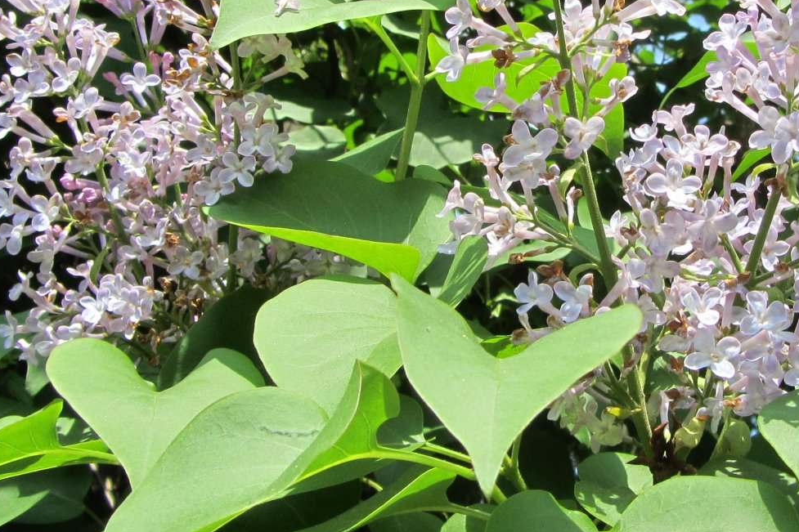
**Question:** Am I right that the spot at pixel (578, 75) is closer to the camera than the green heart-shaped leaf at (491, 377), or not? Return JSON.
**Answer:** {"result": false}

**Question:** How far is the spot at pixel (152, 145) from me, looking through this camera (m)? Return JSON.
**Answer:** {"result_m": 0.464}

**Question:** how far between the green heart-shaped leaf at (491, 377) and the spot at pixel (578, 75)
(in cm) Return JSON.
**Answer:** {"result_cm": 10.9}

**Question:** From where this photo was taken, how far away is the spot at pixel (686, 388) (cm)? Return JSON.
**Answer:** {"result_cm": 38.8}

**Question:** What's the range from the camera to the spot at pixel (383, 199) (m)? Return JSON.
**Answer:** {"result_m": 0.443}

